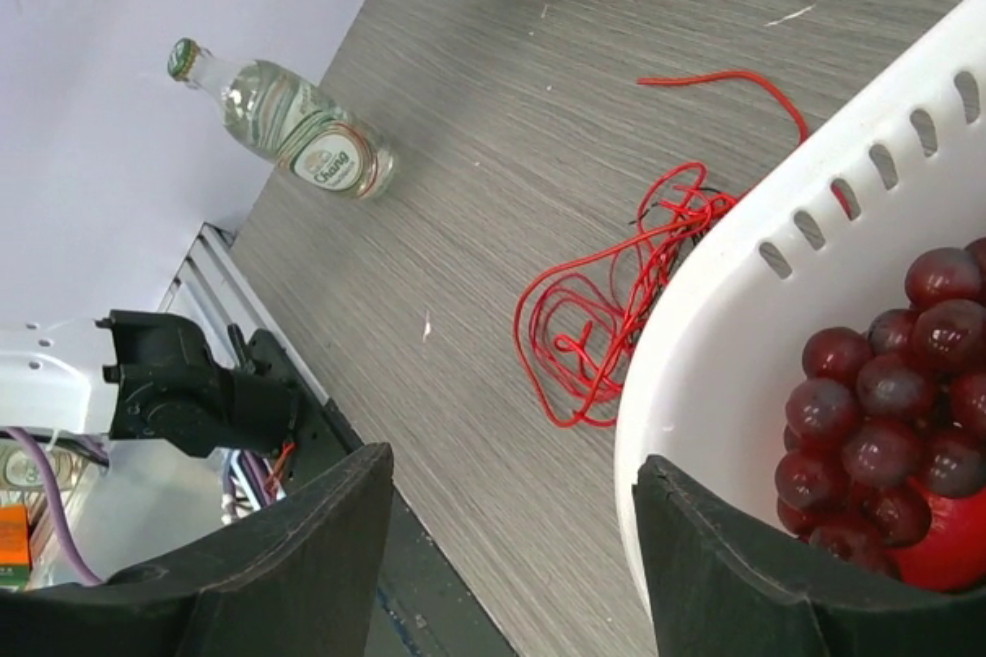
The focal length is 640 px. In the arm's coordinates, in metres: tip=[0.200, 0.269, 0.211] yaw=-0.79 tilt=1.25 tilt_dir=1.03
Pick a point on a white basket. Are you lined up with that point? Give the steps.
White basket: at (713, 371)
Going straight down, the gripper lands at: (761, 522)
Gap right in the picture ≈ 0.030 m (as if seen from straight overhead; perspective puts the point's pixel left of the landing spot)
Gap up in the picture ≈ 0.033 m
Picture right, in the arm's axes = (cos(yaw), sin(yaw)) = (cos(-0.79), sin(-0.79)) = (0.704, -0.710)
Picture up, in the arm's axes = (-sin(yaw), cos(yaw)) = (0.710, 0.704)
Move = gap right × picture right + gap up × picture up = 0.030 × (0.704, -0.710) + 0.033 × (0.710, 0.704) = (0.045, 0.002) m
Goal = tip + move = (0.200, 0.269) + (0.045, 0.002) = (0.245, 0.271) m
Distance to move = √(0.045² + 0.002²) = 0.045 m
Lined up (within 0.02 m)? 0.045 ≥ 0.02, so no
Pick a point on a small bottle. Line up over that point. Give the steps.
Small bottle: at (280, 114)
Going straight down, the gripper lands at: (761, 522)
Gap right in the picture ≈ -0.269 m
Gap up in the picture ≈ 0.284 m
Picture right, in the arm's axes = (cos(yaw), sin(yaw)) = (cos(-0.79), sin(-0.79)) = (0.704, -0.710)
Picture up, in the arm's axes = (-sin(yaw), cos(yaw)) = (0.710, 0.704)
Move = gap right × picture right + gap up × picture up = -0.269 × (0.704, -0.710) + 0.284 × (0.710, 0.704) = (0.012, 0.391) m
Goal = tip + move = (0.200, 0.269) + (0.012, 0.391) = (0.212, 0.660) m
Distance to move = √(0.012² + 0.391²) = 0.391 m
Lined up to begin with (within 0.02 m)? 0.391 ≥ 0.02, so no
